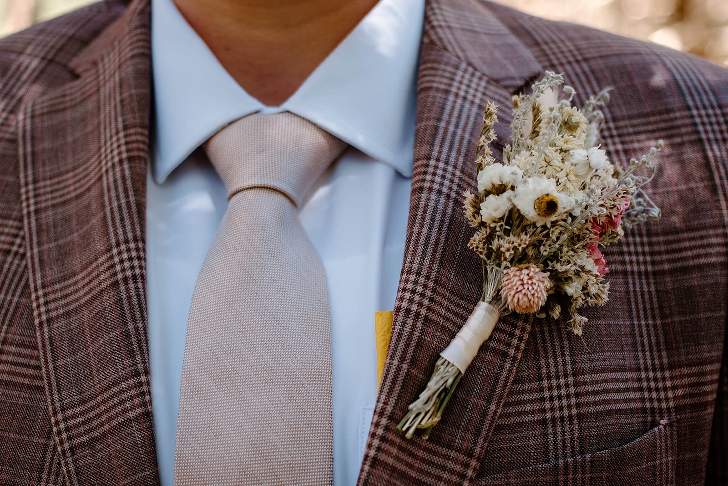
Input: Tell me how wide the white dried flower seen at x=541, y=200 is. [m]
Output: 0.023 m
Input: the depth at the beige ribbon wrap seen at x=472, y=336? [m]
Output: 0.383 m
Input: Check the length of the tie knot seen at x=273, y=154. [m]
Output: 0.066 m
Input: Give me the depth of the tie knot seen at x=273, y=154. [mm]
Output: 438 mm
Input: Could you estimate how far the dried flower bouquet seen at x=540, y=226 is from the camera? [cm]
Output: 37.2 cm
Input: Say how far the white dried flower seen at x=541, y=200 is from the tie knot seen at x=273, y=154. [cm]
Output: 14.0 cm
